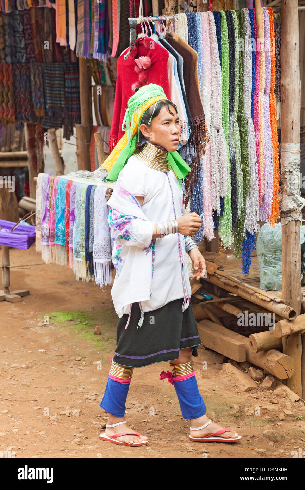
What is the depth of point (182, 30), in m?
3.455
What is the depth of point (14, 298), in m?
6.203
